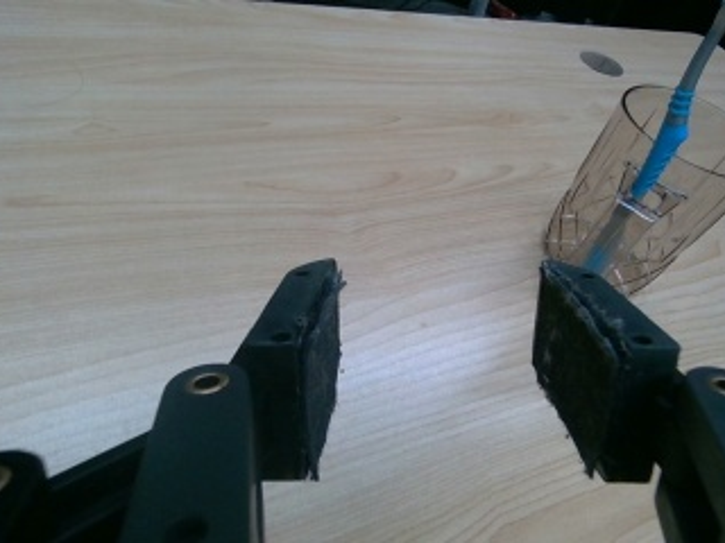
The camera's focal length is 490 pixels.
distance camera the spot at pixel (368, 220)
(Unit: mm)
294 mm

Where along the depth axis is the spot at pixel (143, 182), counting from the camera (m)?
0.282 m

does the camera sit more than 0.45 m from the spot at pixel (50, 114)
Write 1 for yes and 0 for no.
0

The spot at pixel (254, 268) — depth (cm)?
25.8 cm

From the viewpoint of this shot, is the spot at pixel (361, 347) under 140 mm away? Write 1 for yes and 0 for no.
0

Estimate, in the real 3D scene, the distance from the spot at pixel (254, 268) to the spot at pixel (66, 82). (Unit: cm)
19.0 cm

